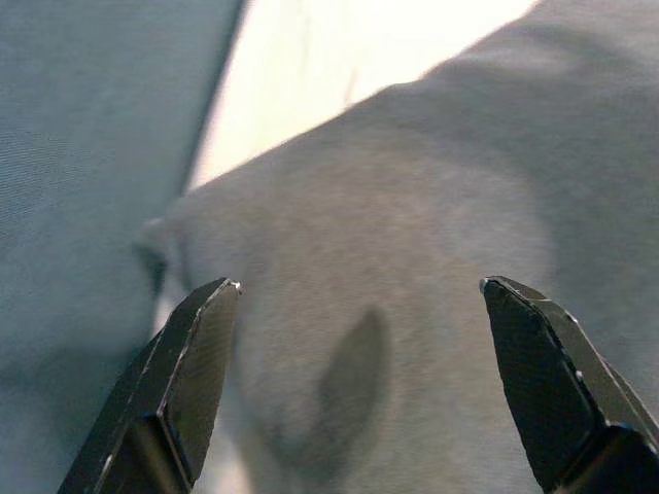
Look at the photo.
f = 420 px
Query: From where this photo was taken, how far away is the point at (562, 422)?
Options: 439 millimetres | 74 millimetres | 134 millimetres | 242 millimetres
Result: 74 millimetres
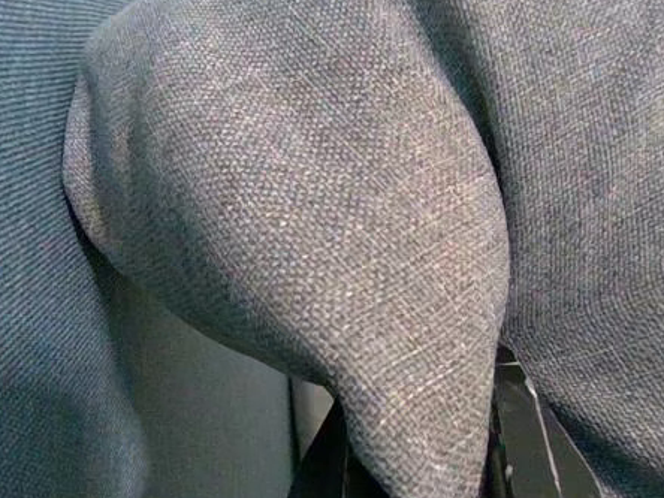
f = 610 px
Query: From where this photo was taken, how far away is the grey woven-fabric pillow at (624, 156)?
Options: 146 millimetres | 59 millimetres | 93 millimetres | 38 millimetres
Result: 93 millimetres
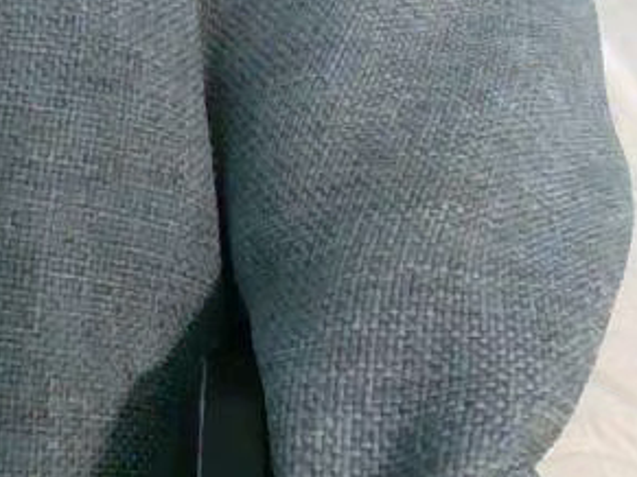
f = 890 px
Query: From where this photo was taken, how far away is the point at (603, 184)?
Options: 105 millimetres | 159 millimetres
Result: 105 millimetres
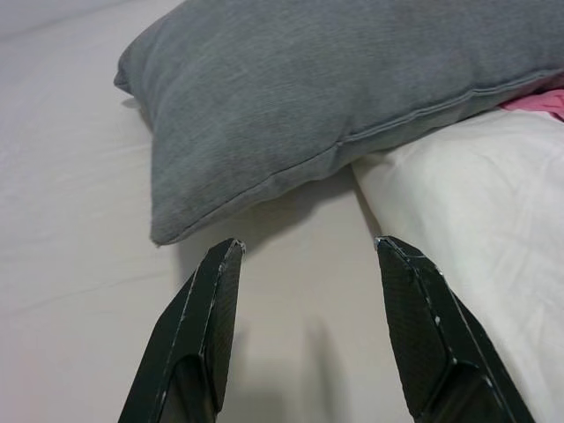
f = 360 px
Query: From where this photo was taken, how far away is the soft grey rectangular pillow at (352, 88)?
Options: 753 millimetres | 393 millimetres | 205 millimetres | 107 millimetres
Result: 205 millimetres
